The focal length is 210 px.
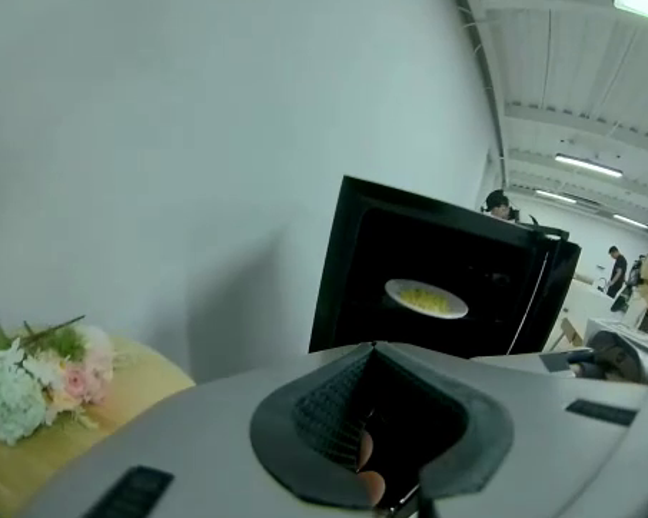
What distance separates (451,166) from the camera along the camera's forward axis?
1.522m

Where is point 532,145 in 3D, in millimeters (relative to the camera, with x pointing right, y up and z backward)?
(3655, 2021, -2414)

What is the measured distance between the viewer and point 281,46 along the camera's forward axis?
1.476 ft

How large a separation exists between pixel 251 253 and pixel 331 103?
56.1cm

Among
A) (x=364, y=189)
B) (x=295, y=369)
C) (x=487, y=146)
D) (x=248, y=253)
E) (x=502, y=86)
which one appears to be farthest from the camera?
(x=487, y=146)

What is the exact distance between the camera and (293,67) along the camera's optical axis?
503 mm

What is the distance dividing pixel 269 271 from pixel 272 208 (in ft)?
0.689

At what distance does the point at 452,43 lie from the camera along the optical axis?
0.925m

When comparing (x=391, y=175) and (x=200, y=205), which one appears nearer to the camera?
(x=200, y=205)

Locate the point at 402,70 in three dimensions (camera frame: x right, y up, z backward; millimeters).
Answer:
(337, 904, -765)

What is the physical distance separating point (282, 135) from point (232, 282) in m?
0.461

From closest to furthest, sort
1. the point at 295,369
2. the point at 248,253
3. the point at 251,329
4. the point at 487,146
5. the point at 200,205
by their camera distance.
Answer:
the point at 295,369 → the point at 200,205 → the point at 248,253 → the point at 251,329 → the point at 487,146

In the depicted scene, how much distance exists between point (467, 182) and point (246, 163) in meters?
2.373

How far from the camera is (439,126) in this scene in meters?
1.176

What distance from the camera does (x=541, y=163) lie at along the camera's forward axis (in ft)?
8.516

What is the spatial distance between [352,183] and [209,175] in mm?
424

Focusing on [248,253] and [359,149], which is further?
[359,149]

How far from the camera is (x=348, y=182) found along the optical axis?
26.1cm

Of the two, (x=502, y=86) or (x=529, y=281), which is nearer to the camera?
(x=529, y=281)

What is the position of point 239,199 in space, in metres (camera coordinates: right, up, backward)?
(-0.237, 0.159, -0.583)

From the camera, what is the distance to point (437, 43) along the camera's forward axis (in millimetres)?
831

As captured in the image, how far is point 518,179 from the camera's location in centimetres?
370.2

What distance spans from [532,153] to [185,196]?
5.217 m
